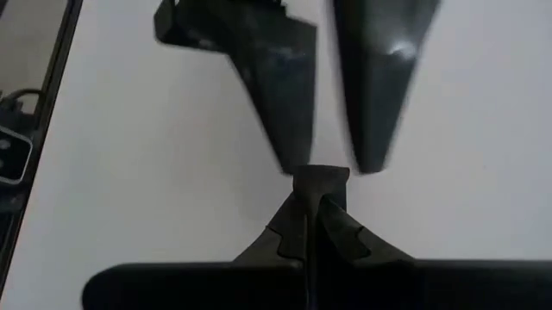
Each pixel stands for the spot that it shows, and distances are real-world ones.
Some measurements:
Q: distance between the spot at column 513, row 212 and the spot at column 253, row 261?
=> around 205 mm
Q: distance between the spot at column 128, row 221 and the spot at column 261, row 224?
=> around 109 mm
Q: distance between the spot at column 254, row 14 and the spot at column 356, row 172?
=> around 141 mm
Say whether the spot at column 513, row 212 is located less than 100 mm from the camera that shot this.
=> no
